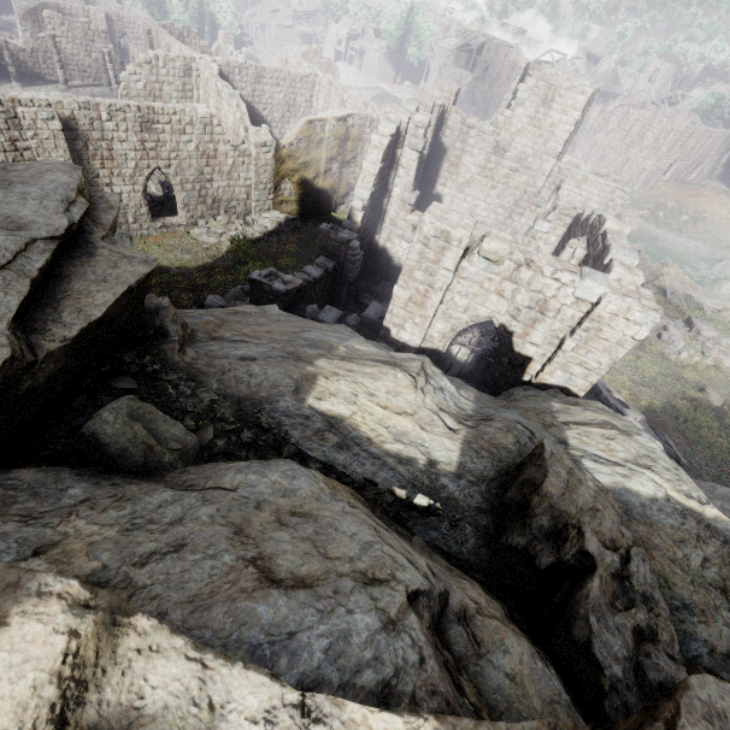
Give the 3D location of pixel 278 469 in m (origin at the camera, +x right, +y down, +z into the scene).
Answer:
(-0.87, 1.05, 3.89)

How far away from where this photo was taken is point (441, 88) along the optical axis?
23.6 meters

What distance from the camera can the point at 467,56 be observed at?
72562 millimetres

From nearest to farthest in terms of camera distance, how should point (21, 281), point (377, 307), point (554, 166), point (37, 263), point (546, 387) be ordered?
1. point (21, 281)
2. point (37, 263)
3. point (546, 387)
4. point (377, 307)
5. point (554, 166)

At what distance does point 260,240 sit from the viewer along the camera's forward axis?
23.5m

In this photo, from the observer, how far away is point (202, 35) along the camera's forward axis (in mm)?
50556

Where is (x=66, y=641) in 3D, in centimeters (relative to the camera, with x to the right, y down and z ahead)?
(-117, 108, 151)

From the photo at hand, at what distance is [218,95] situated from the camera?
24328mm

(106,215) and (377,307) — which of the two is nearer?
(106,215)

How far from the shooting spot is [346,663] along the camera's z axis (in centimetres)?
224

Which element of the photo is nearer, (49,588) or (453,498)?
(49,588)

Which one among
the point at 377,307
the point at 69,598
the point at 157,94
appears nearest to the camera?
the point at 69,598

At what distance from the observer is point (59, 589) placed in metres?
1.64

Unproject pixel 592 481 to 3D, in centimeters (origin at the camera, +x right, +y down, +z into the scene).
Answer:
(314, 161, 535)

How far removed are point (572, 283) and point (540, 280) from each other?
0.73 meters

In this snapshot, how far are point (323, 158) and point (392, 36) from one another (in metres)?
74.8

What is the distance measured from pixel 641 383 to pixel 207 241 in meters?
24.2

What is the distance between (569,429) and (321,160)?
2398 centimetres

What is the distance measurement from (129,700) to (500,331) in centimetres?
1073

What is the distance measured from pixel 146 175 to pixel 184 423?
21.0 m

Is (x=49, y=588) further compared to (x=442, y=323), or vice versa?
(x=442, y=323)

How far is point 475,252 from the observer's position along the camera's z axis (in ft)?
32.0

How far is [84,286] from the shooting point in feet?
14.4
